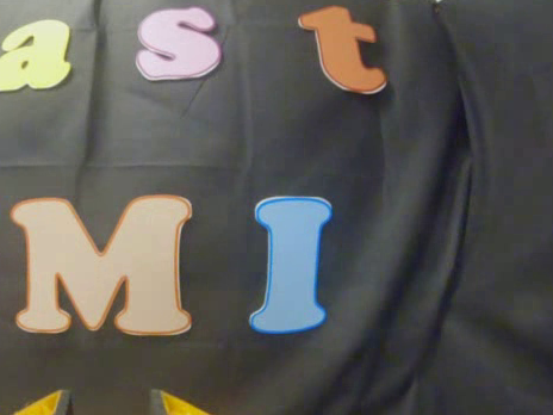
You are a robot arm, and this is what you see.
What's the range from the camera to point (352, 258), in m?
Point (352, 258) sits about 0.804 metres away.
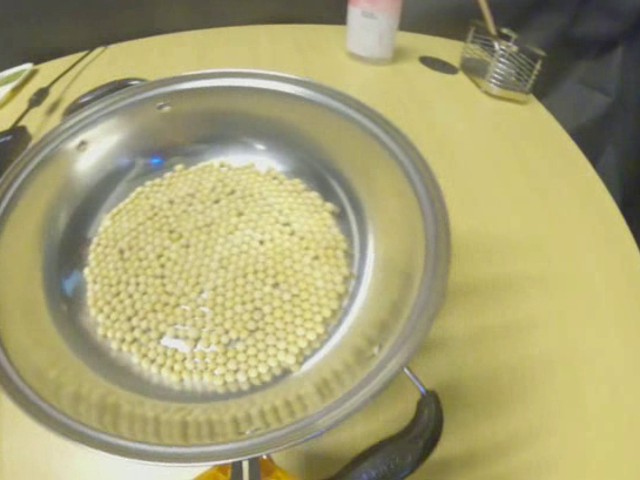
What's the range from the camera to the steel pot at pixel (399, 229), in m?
The steel pot at pixel (399, 229) sits about 0.223 metres away.
